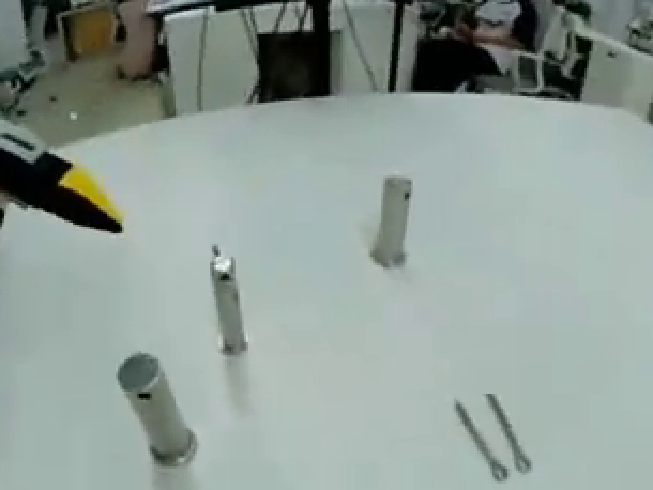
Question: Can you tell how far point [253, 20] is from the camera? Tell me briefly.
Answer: 1.853 m or so.

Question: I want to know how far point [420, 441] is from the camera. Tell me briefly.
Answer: Somewhere near 0.217 m.

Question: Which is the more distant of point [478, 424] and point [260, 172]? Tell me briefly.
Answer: Point [260, 172], it's more distant.

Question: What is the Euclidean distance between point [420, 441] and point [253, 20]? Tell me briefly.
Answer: Estimated: 2.016 m.

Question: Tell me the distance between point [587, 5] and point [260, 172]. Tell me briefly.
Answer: Looks like 4.585 m.

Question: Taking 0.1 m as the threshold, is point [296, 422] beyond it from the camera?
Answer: yes

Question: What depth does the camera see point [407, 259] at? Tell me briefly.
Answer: Close to 0.343 m.

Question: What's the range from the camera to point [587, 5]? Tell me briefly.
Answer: It's 3.432 m away.

